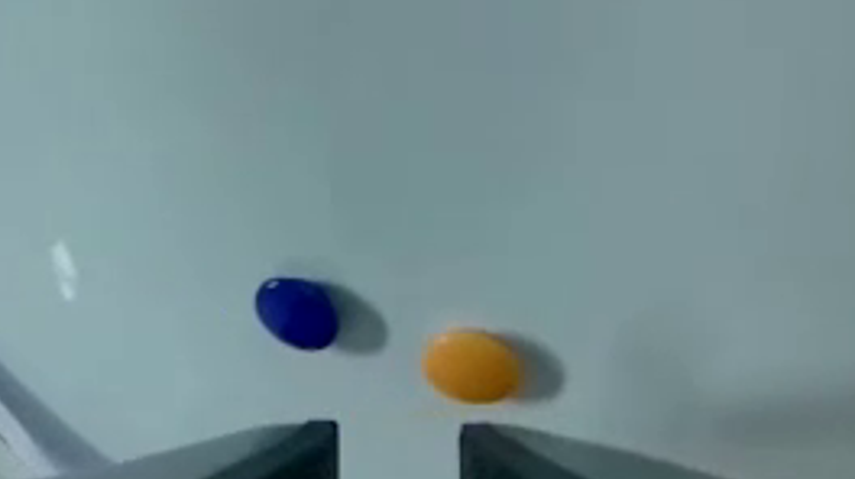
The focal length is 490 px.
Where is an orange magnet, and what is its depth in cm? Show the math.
Pixel: (471, 360)
Edges: (422, 365), (526, 365)
Apparent span = 526 - 422 = 104 px
True span ~ 3.2 cm
Depth = focal length * true span / apparent span = 490 * 3.2 / 104 = 15.1 cm
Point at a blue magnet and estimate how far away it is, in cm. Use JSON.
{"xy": [299, 315], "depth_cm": 14.6}
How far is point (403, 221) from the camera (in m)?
0.129
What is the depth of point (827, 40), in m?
0.076
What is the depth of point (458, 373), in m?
0.144
